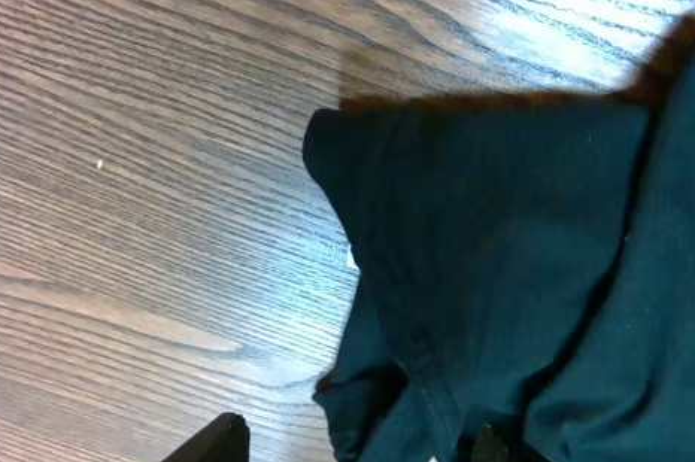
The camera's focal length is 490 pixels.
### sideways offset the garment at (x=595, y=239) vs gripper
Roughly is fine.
right 0.08 meters

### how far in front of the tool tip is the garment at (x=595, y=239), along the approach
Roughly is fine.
0.08 meters

